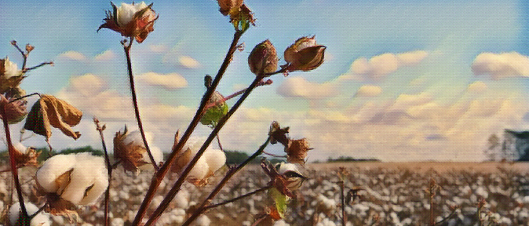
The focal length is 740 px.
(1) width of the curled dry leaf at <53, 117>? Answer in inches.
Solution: 2.3
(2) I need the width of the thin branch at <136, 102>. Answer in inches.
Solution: 0.2
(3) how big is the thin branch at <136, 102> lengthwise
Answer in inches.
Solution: 5.6
